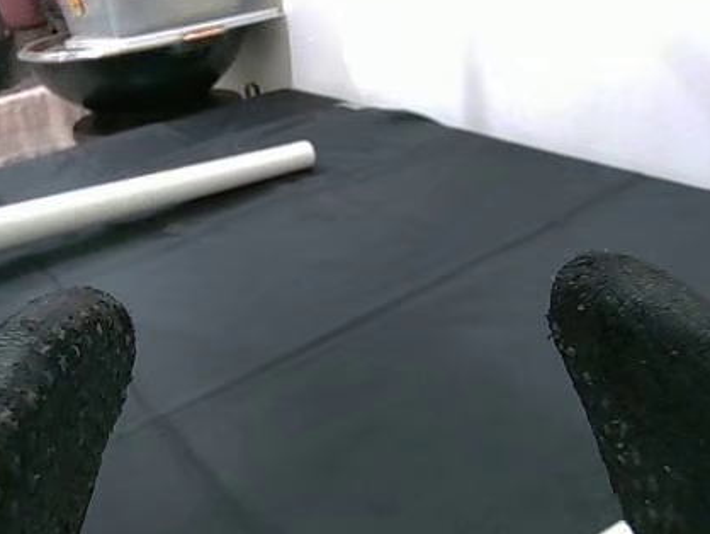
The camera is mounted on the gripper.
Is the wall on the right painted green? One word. No
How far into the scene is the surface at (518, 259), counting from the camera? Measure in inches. 19.4 in.
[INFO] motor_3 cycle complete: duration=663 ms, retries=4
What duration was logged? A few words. 663 ms
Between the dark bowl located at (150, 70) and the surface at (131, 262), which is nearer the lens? The surface at (131, 262).
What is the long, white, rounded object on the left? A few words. A white tube or roll
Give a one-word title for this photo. Workspace
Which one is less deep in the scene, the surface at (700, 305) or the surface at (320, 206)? The surface at (700, 305).
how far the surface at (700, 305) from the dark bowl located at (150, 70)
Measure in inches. 39.7 in.
